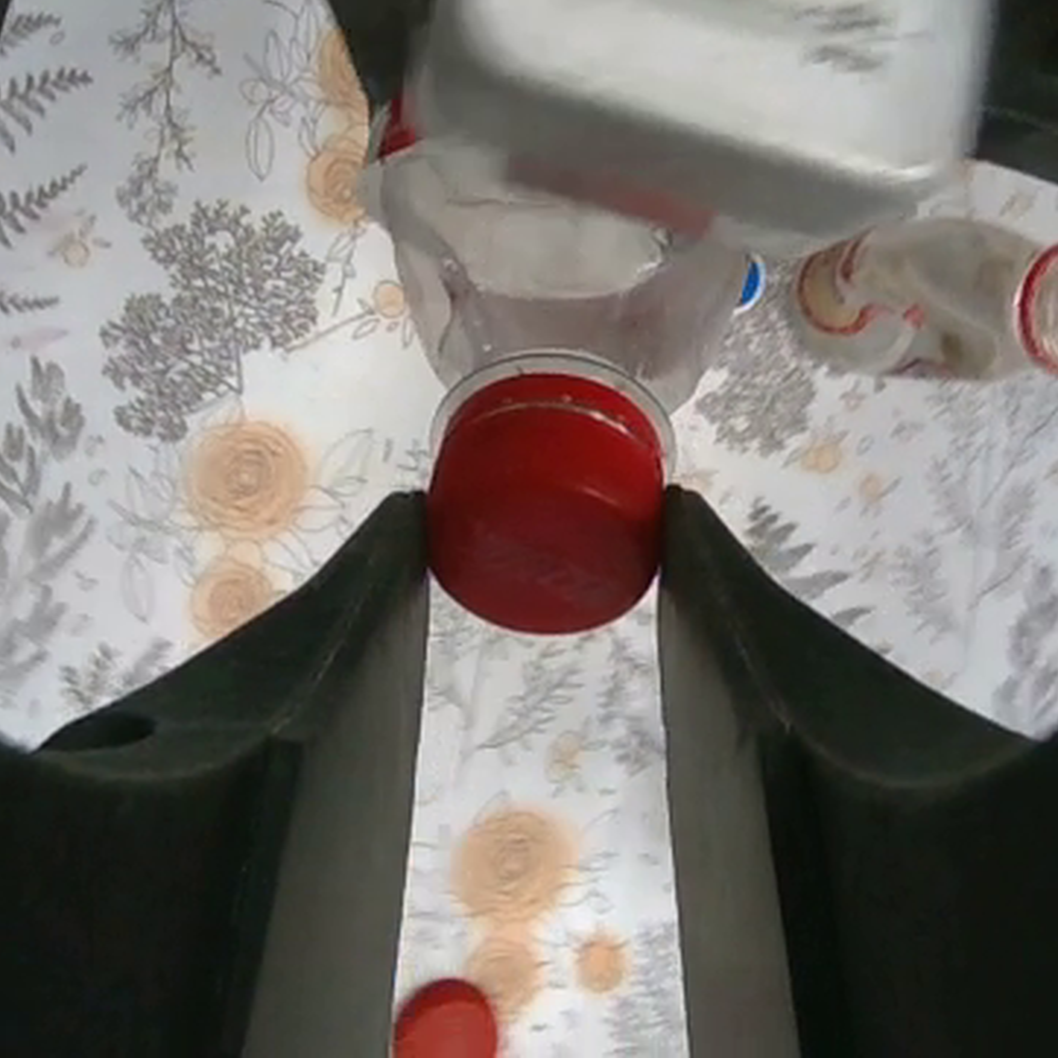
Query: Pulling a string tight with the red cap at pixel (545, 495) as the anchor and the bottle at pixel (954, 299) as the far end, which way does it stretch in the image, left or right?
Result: Right.
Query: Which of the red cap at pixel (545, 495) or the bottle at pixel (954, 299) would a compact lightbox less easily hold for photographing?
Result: The bottle.
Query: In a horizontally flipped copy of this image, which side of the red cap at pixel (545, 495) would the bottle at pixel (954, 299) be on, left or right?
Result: Left.
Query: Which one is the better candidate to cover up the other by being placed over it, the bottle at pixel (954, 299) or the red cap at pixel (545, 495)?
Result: The bottle.
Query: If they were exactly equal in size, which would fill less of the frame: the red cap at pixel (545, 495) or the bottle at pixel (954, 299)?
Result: The bottle.
